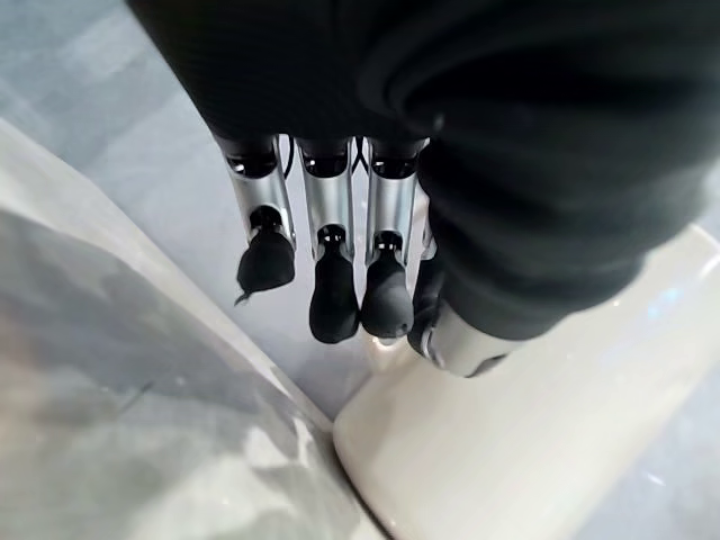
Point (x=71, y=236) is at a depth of 84 mm.
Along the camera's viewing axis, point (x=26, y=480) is 35 mm out.
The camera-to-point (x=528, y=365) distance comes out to 151 mm.
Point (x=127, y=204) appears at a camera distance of 145 mm.
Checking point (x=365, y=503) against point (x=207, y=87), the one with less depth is point (x=207, y=87).
